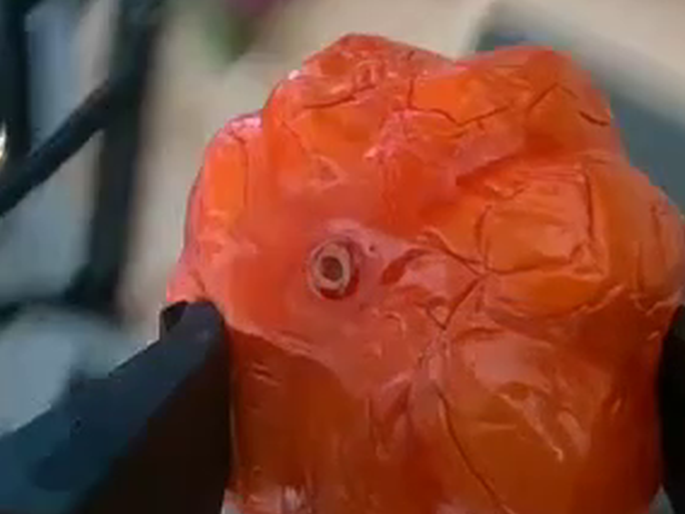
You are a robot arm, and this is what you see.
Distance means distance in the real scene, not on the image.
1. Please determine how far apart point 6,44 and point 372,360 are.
About 897 mm.
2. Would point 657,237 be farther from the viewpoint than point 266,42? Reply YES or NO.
NO.
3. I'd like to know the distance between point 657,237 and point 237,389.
About 54 mm.
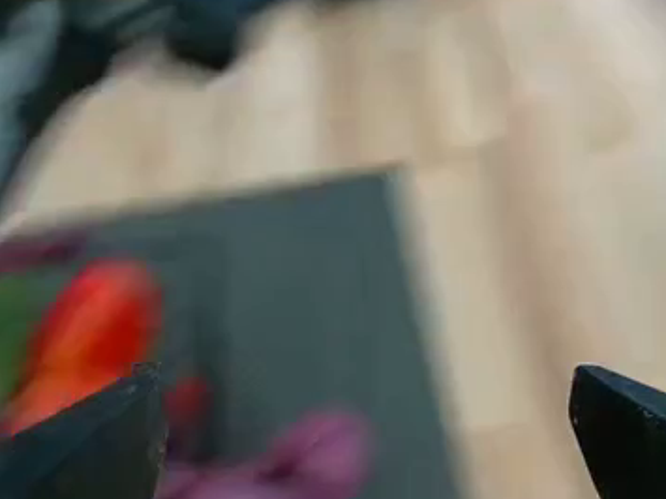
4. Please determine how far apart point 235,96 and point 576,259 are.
About 393 mm.
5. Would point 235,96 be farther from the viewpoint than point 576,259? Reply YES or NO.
YES.
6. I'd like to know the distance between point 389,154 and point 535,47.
About 224 mm.
